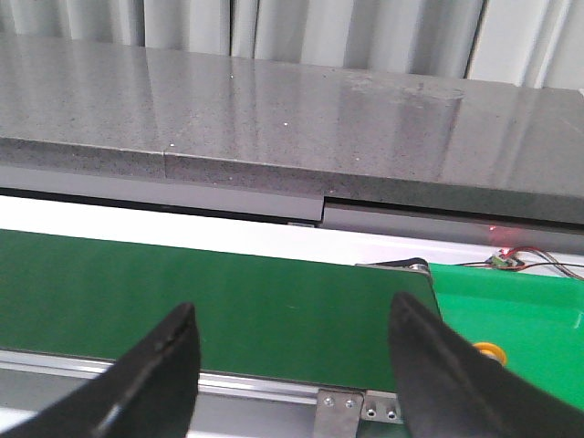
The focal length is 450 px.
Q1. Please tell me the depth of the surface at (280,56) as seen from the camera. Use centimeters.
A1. roughly 109.2 cm

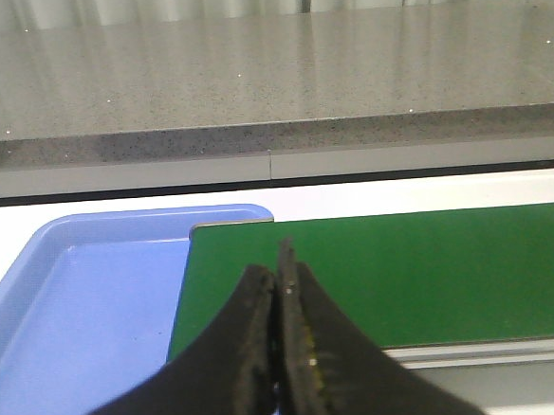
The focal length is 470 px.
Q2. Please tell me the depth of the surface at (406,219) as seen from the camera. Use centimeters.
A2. roughly 42.8 cm

